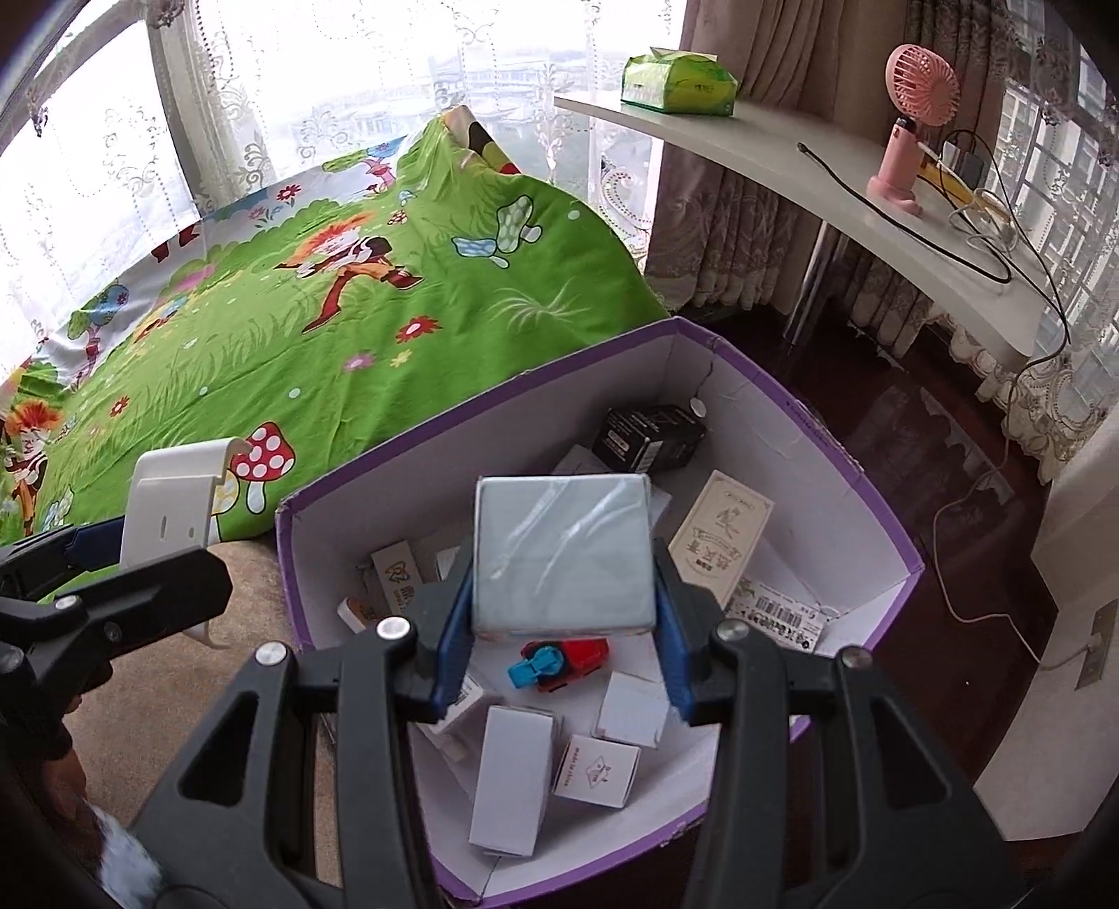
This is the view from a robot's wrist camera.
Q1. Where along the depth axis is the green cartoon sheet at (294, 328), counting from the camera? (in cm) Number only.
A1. 32.3

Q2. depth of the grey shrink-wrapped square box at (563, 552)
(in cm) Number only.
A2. 9.8

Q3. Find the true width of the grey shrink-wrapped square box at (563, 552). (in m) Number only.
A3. 0.043

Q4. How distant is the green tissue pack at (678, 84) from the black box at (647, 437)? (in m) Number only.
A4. 0.455

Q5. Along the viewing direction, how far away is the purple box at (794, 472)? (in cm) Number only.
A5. 26.2

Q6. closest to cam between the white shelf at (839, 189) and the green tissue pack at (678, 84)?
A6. white shelf

